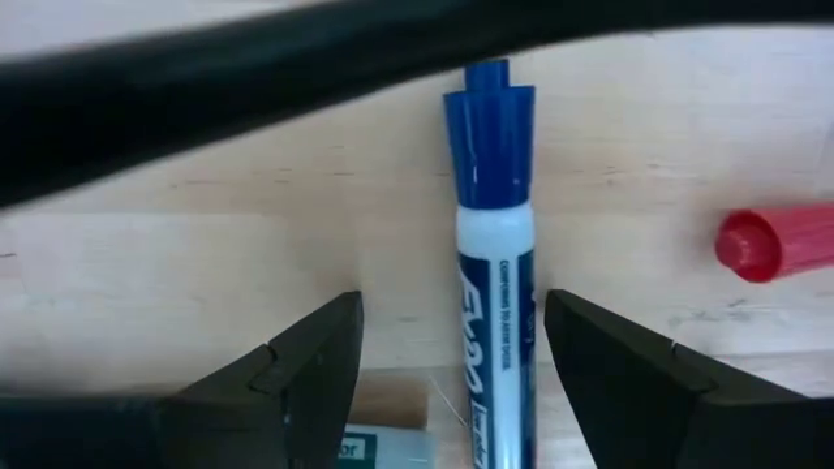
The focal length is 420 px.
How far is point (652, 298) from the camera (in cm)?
11.1
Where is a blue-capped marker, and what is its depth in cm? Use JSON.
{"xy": [493, 287], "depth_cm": 9.2}
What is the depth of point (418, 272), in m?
0.102
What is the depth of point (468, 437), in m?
0.121
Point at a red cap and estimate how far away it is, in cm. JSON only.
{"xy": [772, 244], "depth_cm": 9.6}
